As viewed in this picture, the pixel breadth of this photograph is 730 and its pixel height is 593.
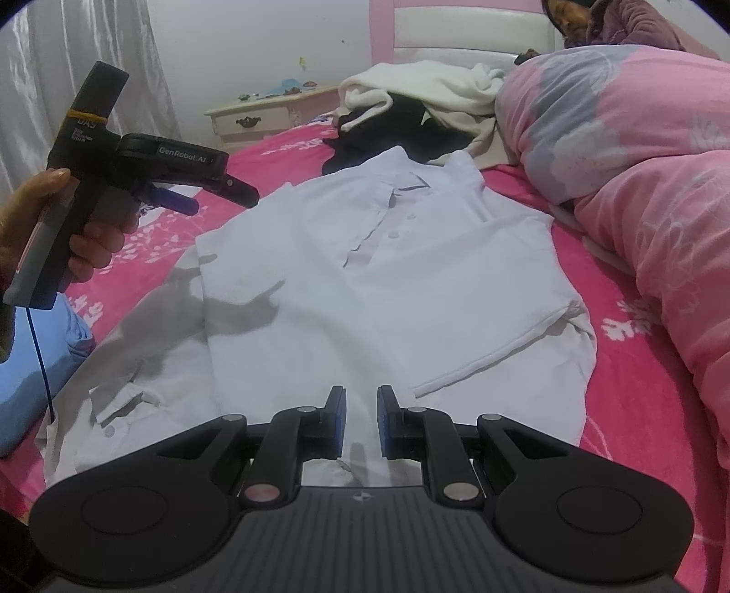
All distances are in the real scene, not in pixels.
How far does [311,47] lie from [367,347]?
5.456ft

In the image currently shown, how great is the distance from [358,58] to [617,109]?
1404 millimetres

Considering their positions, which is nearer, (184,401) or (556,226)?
(184,401)

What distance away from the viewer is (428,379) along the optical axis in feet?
0.728

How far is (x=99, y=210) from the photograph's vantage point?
181 millimetres

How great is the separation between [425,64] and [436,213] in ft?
1.634

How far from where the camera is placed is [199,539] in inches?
1.64

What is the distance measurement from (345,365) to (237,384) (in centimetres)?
8.2

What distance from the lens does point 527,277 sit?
0.908 ft

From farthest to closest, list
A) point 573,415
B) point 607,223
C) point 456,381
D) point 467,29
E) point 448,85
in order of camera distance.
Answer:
point 467,29
point 448,85
point 607,223
point 456,381
point 573,415

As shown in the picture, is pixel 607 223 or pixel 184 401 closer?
pixel 184 401

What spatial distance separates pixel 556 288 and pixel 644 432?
0.138 m

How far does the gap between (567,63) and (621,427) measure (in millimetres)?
411

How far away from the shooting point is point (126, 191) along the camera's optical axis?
18.8 cm

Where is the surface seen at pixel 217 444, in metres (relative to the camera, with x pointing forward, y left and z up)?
(0.070, 0.034, -0.030)

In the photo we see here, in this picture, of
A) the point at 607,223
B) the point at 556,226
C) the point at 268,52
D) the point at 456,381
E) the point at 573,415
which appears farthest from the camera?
the point at 268,52

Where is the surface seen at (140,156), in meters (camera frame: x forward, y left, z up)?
(0.158, 0.134, 0.094)

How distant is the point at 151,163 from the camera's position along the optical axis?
16.4 cm

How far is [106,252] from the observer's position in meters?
0.205

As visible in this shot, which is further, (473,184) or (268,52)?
(268,52)

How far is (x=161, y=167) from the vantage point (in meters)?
0.169

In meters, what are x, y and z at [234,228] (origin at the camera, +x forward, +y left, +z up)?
(0.404, 0.164, 0.106)

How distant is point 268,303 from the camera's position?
30.1cm
